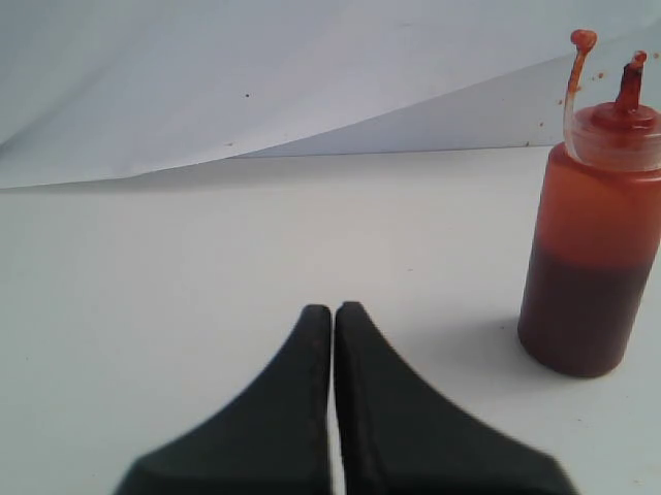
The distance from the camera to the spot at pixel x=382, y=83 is 0.58 meters.
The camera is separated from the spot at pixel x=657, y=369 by 0.34 meters.
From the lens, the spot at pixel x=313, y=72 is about 0.57 meters away.
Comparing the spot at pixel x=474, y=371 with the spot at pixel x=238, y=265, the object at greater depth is the spot at pixel x=238, y=265.
